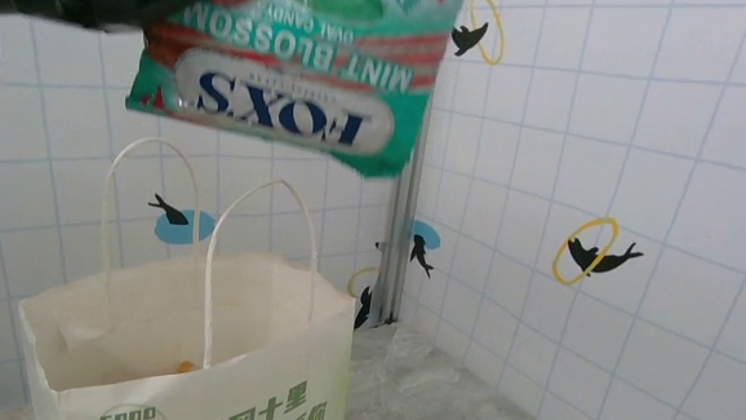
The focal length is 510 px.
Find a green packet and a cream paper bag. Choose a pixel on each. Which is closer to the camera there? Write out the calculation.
Green packet: pixel (316, 54), depth ≈ 20.4 cm
Cream paper bag: pixel (262, 326), depth ≈ 46.1 cm
Comparison: 20.4 < 46.1
Answer: green packet
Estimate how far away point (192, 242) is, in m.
0.720
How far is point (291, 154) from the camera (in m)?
0.749
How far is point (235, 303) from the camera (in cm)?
45.3
